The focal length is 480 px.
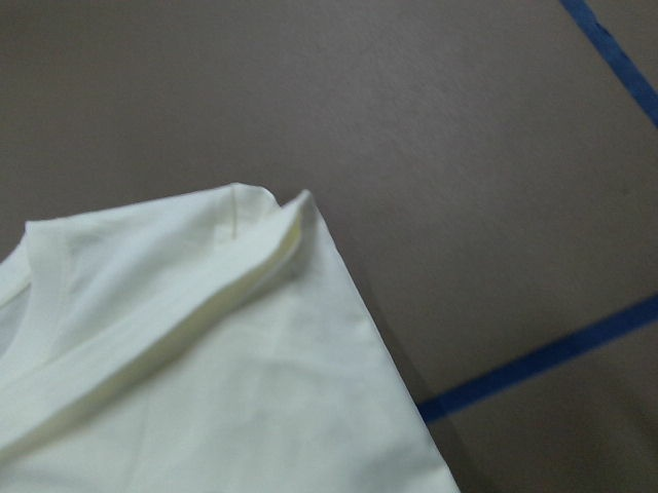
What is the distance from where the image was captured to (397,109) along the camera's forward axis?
0.254 m

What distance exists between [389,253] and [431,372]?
60 mm

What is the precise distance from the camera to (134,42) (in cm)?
30.6

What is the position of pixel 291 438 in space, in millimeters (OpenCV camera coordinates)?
(-18, 89, 220)

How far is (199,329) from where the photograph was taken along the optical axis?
0.242 m

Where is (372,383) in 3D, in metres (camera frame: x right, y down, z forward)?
(0.019, 0.064, 0.219)

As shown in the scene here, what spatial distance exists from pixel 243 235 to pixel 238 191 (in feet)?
0.091

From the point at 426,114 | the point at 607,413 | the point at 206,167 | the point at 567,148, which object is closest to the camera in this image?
the point at 607,413

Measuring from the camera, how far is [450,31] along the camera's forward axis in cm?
25.9

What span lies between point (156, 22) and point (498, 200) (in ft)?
0.792

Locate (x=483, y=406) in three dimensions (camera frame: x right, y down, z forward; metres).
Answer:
(0.068, 0.071, 0.210)

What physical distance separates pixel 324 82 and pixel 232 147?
6.3cm

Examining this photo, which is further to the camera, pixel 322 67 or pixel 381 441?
pixel 322 67

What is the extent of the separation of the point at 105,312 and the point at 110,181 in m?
0.079

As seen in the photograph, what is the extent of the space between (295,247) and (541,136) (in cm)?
13.4

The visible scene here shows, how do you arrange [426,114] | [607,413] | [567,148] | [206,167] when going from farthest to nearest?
1. [206,167]
2. [426,114]
3. [567,148]
4. [607,413]

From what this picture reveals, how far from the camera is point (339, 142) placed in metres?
0.257

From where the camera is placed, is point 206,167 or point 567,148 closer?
point 567,148

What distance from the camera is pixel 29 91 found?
0.315 meters

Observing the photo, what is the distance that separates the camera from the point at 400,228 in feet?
0.780

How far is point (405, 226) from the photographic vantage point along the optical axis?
0.779 ft

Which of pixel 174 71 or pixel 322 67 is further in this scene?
pixel 174 71

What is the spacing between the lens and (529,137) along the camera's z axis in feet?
0.772
